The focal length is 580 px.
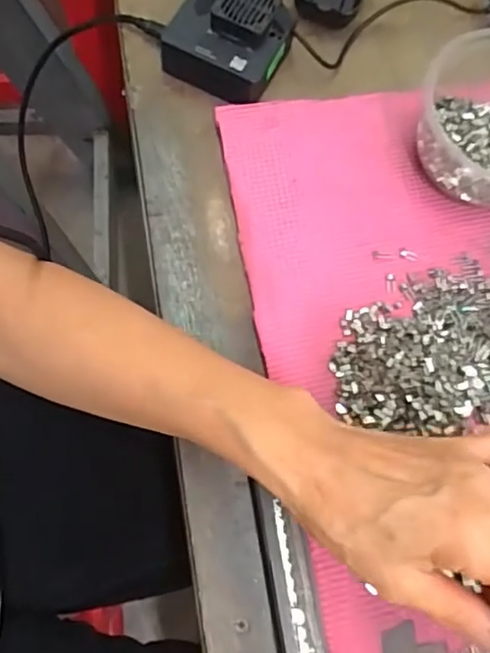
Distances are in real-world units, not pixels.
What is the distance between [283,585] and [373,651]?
0.064 meters

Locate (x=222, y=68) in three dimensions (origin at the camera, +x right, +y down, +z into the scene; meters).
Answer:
(-0.016, -0.180, 0.397)

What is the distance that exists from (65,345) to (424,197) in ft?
0.869

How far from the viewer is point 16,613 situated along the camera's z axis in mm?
472

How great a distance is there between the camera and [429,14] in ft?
1.478

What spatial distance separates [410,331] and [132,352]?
6.96 inches

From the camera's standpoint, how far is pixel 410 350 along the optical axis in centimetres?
36.1

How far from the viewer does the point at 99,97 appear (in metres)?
0.901

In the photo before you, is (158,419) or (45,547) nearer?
(158,419)

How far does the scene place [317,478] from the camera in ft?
0.863

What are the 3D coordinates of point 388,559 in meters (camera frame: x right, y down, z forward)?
(0.060, 0.099, 0.258)

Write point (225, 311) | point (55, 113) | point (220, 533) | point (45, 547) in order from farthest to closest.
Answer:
point (55, 113) → point (45, 547) → point (225, 311) → point (220, 533)

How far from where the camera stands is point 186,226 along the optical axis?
0.393 meters

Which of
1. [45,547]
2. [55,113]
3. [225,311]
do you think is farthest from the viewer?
[55,113]

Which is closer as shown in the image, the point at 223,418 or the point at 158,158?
the point at 223,418

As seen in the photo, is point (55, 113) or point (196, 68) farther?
point (55, 113)

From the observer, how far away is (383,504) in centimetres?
25.5

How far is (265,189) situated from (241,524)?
21.5 centimetres

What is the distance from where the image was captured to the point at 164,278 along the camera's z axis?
0.379 m

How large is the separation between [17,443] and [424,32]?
1.644ft

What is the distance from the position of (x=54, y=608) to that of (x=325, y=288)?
0.367m

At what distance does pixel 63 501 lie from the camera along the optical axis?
0.555 meters

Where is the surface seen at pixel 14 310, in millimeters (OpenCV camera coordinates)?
(-122, -8, 298)
